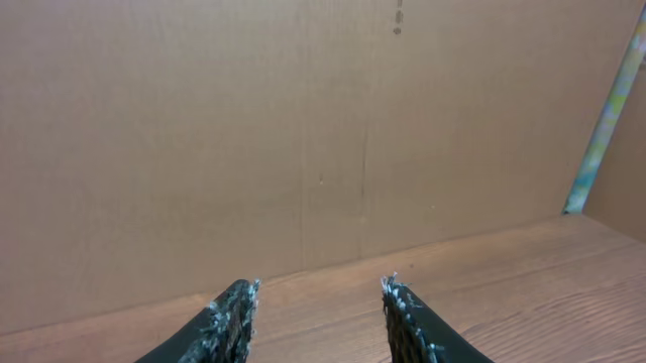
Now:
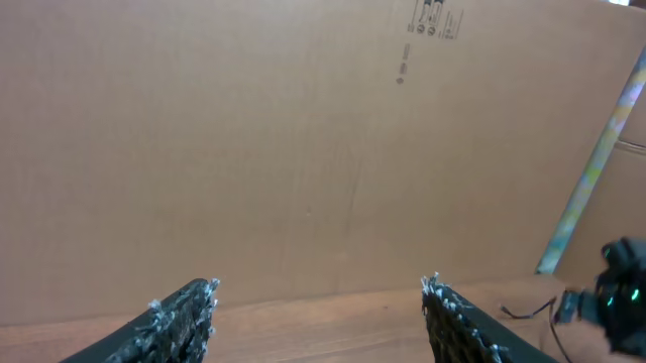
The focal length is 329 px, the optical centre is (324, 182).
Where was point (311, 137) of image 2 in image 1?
[312, 104]
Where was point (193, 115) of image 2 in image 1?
[190, 98]
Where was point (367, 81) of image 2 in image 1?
[363, 36]
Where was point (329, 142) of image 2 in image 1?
[332, 107]
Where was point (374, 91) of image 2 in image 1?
[372, 46]
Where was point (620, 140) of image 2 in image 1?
[644, 61]
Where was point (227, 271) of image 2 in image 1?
[250, 249]
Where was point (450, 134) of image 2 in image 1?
[457, 81]
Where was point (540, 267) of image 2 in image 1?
[567, 207]
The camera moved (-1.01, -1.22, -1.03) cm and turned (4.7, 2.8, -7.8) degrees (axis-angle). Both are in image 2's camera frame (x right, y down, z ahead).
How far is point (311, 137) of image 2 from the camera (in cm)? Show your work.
Same point in image 1: (312, 104)
Lens distortion: small
Corrected for the turn = (312, 104) rotated by (-4.7, -2.8, 7.8) degrees = (305, 130)
Shift in y = 130 − 137 = -7 px, too small to triangulate
Depth by eye ≈ 64.4 cm
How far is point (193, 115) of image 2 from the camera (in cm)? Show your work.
Same point in image 1: (190, 98)
Lens distortion: small
Corrected for the turn = (190, 98) rotated by (-4.7, -2.8, 7.8) degrees = (185, 106)
Shift in y = 106 − 115 = -9 px, too small to triangulate
Depth by eye ≈ 56.5 cm
